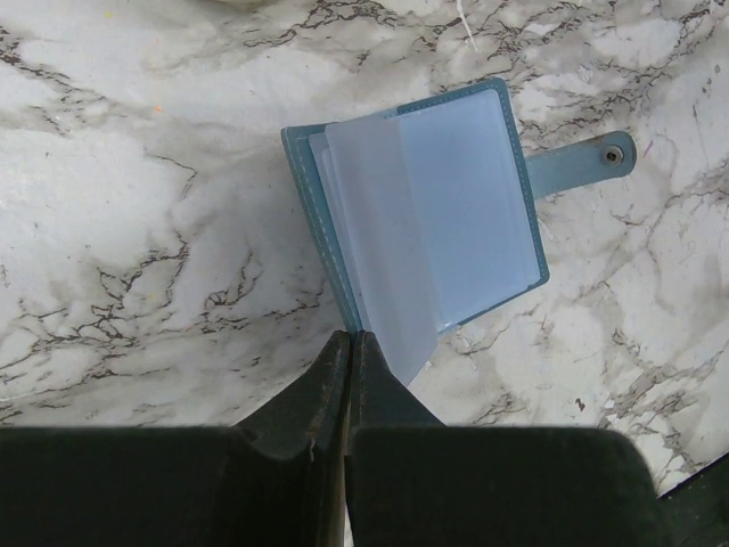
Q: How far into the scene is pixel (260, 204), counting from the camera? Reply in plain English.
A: The distance from the camera to pixel (260, 204) is 19.2 cm.
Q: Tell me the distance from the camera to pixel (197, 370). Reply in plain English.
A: The camera sees pixel (197, 370) at a depth of 18.8 cm.
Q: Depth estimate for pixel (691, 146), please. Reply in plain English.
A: The photo places pixel (691, 146) at a depth of 30.4 cm.
